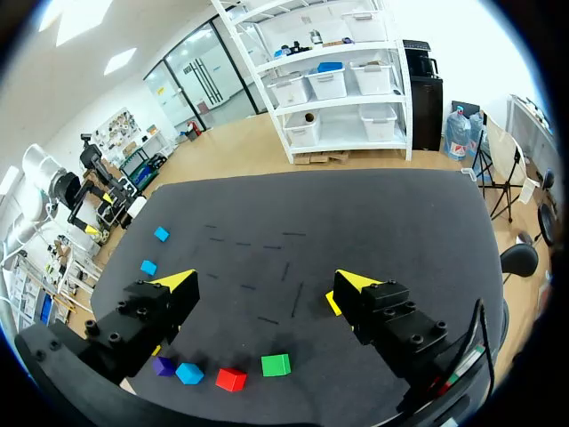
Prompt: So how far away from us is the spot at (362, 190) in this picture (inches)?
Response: 13.6 in.

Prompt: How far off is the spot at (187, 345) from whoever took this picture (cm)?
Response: 25.0 cm.

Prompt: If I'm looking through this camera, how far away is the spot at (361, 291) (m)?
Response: 0.074 m.

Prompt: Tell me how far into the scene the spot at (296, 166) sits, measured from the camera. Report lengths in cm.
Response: 178.4 cm.

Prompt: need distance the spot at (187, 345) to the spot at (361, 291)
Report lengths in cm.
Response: 34.3 cm.

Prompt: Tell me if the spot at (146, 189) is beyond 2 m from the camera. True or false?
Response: True.

